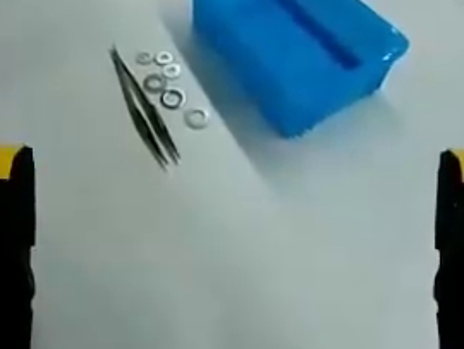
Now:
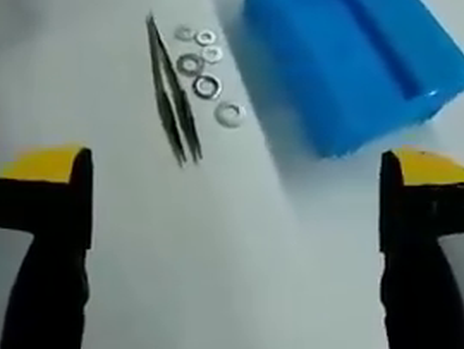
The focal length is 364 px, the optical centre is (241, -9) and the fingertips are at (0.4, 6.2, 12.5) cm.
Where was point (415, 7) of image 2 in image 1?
out of view
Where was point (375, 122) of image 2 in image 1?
[327, 102]
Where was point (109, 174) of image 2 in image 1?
[102, 186]
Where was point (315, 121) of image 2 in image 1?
[272, 111]
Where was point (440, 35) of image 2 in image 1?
[372, 17]
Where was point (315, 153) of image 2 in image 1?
[277, 139]
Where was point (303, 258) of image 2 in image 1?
[285, 231]
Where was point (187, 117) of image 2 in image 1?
[160, 127]
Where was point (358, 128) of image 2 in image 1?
[312, 110]
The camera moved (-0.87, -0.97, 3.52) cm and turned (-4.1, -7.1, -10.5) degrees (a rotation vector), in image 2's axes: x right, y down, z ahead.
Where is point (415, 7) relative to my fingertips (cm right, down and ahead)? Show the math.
Match in image 1: out of view, so can't triangulate
Estimated depth ≈ 26.8 cm
Right of the camera ≈ 13.9 cm
Down from the camera ≈ 1.3 cm
Offset = (right, down, depth) - fingertips = (13.9, 1.3, 26.8) - (0.4, 6.2, 12.5) = (13.5, -4.9, 14.3) cm
Would closing now pinch that exact spot? no
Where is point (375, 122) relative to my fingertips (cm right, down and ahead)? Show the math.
Match in image 1: (327, 102)
Lens distortion: too large to triangulate
Estimated depth ≈ 17.8 cm
Right of the camera ≈ 7.2 cm
Down from the camera ≈ 7.1 cm
Offset = (right, down, depth) - fingertips = (7.2, 7.1, 17.8) - (0.4, 6.2, 12.5) = (6.8, 0.9, 5.3) cm
Would closing now pinch that exact spot? no
